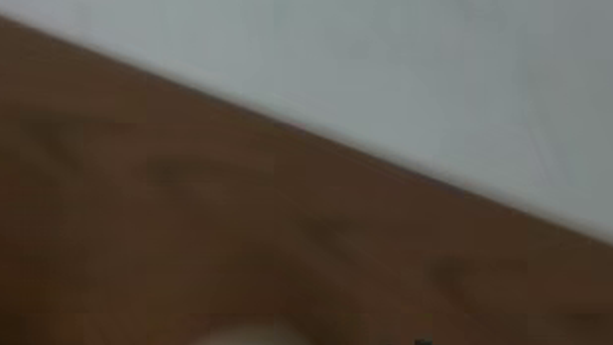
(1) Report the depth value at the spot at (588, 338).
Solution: 16.6in from the camera.
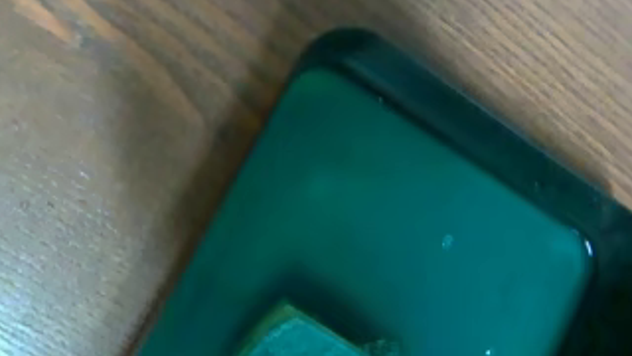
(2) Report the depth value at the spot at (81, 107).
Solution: 9.7in from the camera.
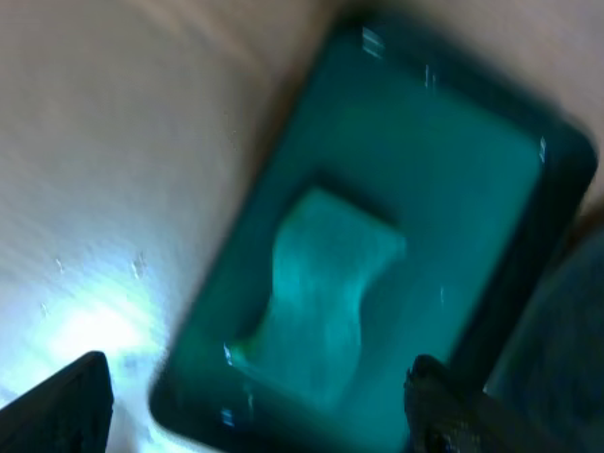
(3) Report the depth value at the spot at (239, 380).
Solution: 11.1in from the camera.
